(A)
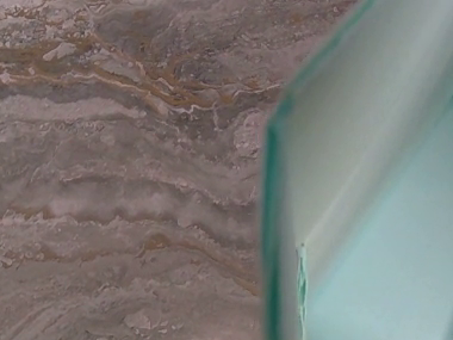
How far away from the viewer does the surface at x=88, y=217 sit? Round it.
about 9 inches

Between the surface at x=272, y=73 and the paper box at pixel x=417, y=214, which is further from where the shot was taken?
the surface at x=272, y=73

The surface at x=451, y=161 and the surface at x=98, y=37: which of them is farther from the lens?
the surface at x=98, y=37

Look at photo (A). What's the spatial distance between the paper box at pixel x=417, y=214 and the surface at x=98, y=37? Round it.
about 7 inches

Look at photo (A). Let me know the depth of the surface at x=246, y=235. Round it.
about 8 inches

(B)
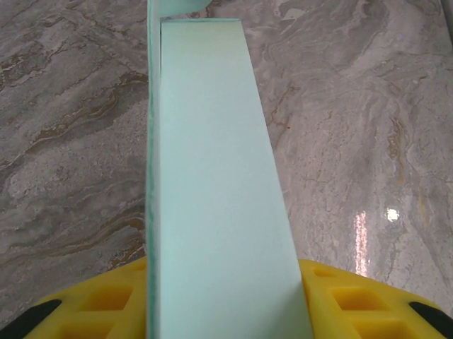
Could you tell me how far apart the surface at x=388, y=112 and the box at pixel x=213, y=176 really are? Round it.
about 11 inches

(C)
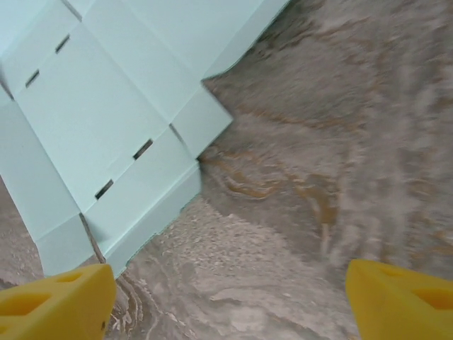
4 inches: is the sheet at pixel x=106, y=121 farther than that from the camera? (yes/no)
yes

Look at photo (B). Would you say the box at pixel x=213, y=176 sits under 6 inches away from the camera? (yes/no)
yes

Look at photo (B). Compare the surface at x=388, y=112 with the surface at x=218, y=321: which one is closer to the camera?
the surface at x=218, y=321

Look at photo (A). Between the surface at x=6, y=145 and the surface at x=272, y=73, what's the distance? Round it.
about 5 inches

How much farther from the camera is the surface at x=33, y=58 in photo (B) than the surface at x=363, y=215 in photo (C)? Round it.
6 inches

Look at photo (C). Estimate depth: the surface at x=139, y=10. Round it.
about 9 inches

